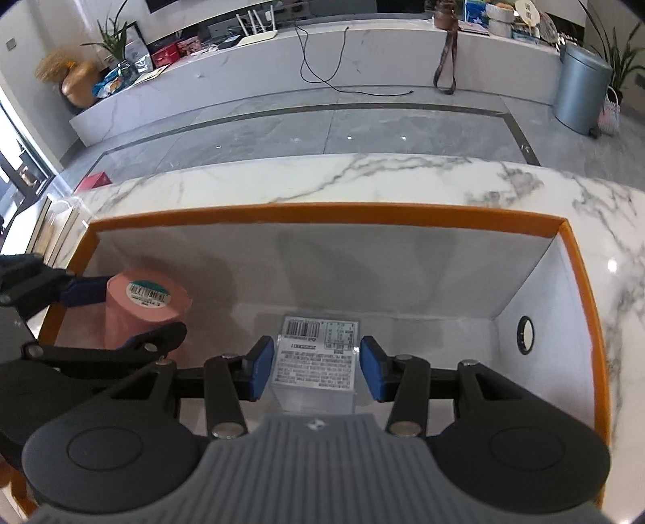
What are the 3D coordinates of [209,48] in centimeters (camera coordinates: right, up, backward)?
(-59.0, 121.0, -123.1)

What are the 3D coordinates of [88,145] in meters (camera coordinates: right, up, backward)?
(-1.790, 0.985, -1.690)

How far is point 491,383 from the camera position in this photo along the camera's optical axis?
0.243 feet

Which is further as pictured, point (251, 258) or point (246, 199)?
point (246, 199)

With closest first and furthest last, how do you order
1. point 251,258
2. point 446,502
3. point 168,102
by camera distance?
point 446,502, point 251,258, point 168,102

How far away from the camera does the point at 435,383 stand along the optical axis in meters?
0.086

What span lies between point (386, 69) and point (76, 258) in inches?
55.49

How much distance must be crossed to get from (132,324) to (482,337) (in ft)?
0.756

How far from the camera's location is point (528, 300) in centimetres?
14.2

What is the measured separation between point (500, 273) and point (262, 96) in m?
1.531

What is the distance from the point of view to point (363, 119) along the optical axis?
1066 millimetres

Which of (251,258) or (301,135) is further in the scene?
(301,135)

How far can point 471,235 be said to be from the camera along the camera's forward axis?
5.13 inches

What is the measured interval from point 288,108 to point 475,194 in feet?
3.866

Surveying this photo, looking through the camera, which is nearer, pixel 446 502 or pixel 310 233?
pixel 446 502

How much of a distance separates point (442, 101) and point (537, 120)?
1.508 feet

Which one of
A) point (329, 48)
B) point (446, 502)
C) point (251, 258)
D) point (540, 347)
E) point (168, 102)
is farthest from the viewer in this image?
point (168, 102)

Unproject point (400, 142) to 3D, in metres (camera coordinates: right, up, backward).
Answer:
(0.282, 0.447, -0.957)

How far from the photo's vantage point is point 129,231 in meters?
0.170

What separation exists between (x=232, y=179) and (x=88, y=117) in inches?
83.97

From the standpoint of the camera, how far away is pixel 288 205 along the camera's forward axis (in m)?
0.137

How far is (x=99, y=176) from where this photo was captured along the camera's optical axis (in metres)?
0.665

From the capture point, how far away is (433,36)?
3.076ft
